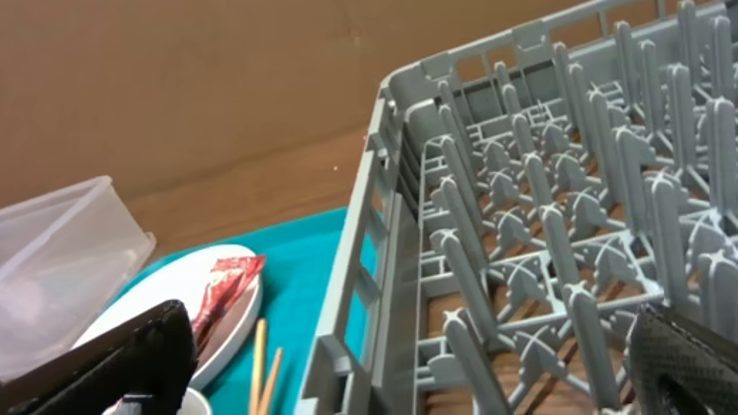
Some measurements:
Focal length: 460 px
[request] Comparing the red wrapper at (235, 272) with the white plate at (178, 282), which one lies closer to the fingertips of the gripper?
[reply] The red wrapper.
[request] Please indicate whether the chopstick at (260, 324) is to the right or left of the gripper jaws in the image.
[reply] Left.
